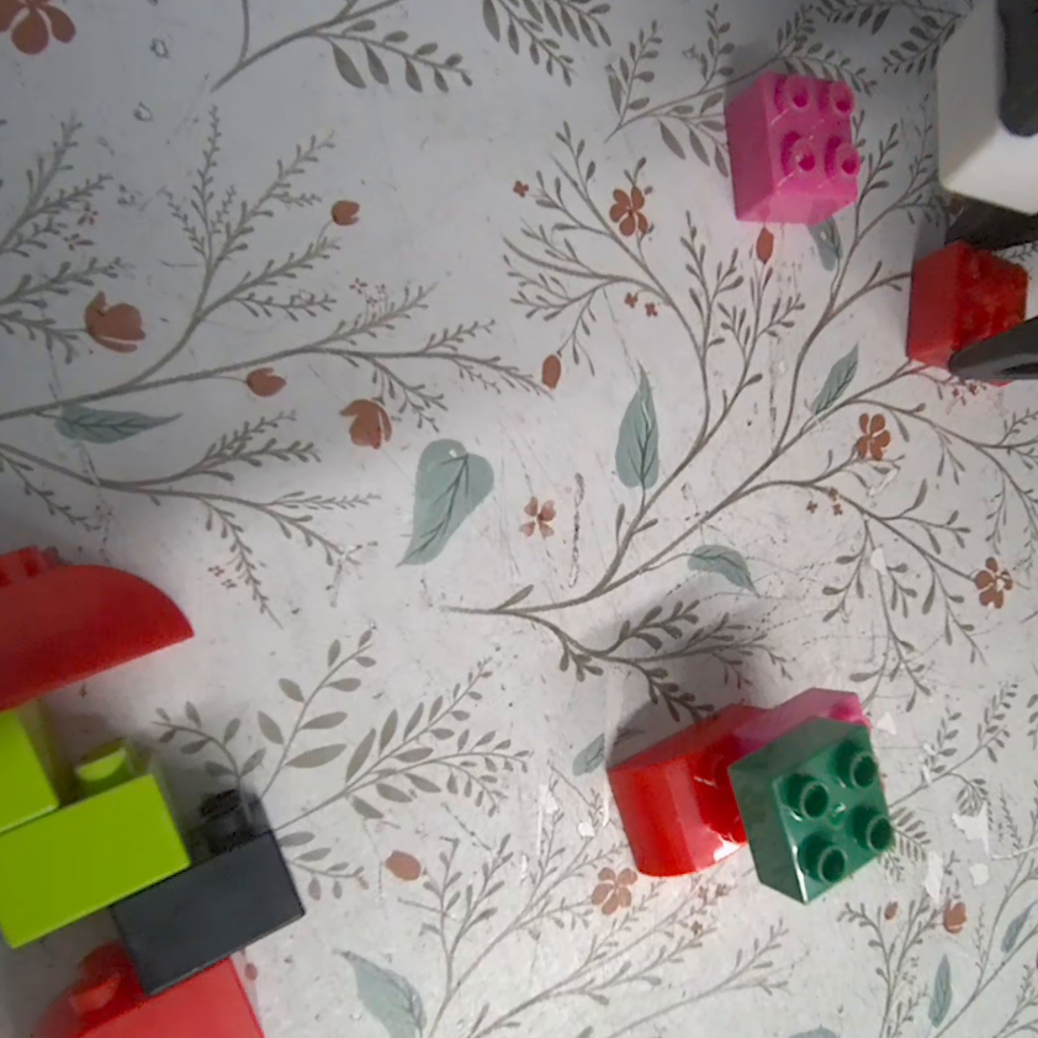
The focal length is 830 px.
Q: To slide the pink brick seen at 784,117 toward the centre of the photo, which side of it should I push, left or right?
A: right
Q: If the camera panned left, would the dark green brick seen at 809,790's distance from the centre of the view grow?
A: yes
